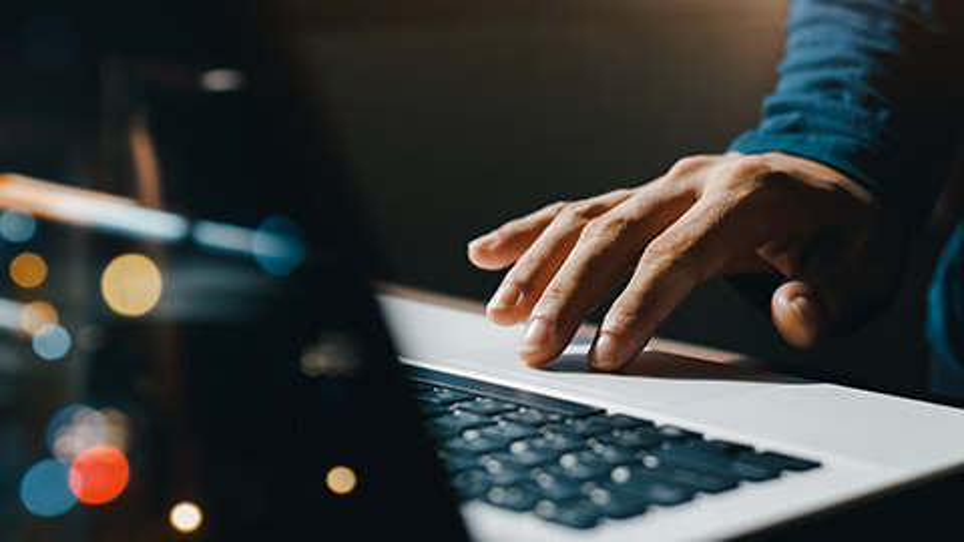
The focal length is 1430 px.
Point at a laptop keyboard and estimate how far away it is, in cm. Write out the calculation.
Location: (575, 454)
Edges: (426, 426), (816, 466)
Size in pixels = √((816 - 426)² + (466 - 426)²) = 392 px
Actual size ≈ 13.0 cm
Depth = focal length · actual size / size in pixels = 1430 · 13.0 / 392 = 47.4 cm
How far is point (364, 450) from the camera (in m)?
0.412
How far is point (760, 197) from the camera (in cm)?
69.5
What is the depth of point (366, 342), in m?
0.423
